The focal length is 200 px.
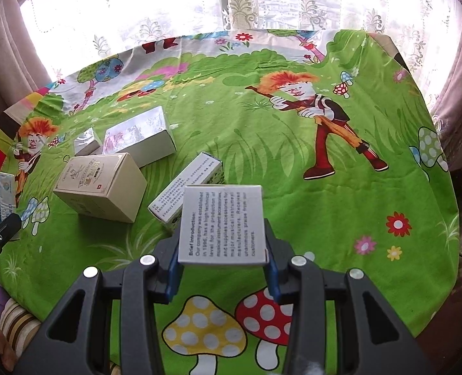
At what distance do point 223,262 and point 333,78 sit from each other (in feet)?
1.256

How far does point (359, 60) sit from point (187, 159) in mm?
343

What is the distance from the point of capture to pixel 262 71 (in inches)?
13.40

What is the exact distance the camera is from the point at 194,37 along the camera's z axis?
414 mm

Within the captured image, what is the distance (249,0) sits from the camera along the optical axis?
1.110 ft

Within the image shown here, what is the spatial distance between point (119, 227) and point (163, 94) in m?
0.265

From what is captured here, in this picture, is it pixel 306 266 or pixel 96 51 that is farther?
pixel 96 51

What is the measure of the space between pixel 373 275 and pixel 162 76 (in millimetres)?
508

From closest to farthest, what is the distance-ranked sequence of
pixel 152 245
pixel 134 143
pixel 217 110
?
pixel 152 245
pixel 134 143
pixel 217 110

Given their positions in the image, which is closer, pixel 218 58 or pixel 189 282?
pixel 189 282

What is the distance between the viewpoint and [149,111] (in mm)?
231

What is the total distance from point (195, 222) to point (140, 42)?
0.610 metres

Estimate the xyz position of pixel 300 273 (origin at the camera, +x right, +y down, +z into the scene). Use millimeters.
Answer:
(28, 34, 70)

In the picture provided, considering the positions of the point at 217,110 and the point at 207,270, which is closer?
the point at 207,270

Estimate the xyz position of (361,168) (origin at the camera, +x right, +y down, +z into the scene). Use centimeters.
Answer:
(14.8, -1.9, 19.1)

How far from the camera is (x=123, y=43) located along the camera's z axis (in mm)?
412

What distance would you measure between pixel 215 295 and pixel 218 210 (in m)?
0.087

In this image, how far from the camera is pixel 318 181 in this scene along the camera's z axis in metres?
0.188

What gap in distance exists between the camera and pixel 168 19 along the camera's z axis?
394 mm

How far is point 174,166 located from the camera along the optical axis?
0.219 metres

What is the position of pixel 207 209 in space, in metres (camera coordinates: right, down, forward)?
(-0.011, 0.011, 0.095)

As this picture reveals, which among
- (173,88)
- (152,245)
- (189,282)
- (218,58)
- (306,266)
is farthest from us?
(218,58)

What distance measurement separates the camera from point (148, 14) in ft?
1.190
